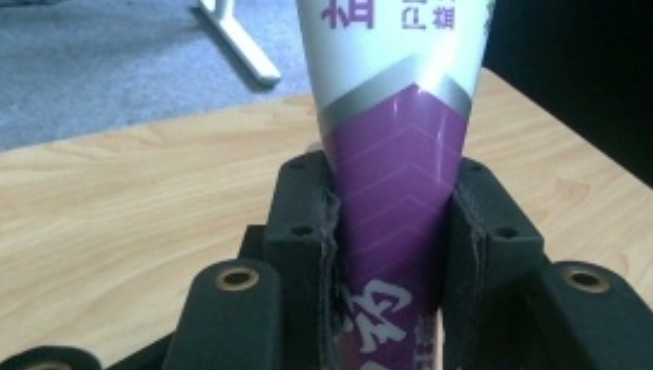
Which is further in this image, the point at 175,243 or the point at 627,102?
the point at 627,102

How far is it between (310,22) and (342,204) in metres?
0.030

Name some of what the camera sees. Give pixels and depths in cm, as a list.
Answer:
- glossy white-and-purple plastic tube (390,134): 8.5 cm

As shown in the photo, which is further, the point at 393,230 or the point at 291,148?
the point at 291,148

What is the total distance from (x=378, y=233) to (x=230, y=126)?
1.042 ft

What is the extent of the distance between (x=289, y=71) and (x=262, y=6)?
0.450 metres

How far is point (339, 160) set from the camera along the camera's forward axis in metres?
0.089

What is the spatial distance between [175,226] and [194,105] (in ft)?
3.866

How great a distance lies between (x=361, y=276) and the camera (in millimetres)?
91

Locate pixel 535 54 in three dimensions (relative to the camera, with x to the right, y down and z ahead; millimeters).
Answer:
(559, -349, 1392)

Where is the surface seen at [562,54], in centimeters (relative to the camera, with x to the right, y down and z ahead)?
(60.3, -33.4, 132.9)

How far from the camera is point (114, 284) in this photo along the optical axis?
0.275 meters

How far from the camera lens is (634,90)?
1193 millimetres

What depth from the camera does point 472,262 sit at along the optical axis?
0.258 feet

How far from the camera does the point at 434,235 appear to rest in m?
0.090

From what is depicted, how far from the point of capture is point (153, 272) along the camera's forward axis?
0.285 meters

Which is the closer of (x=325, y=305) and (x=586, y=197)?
(x=325, y=305)

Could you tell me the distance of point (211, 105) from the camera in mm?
1448
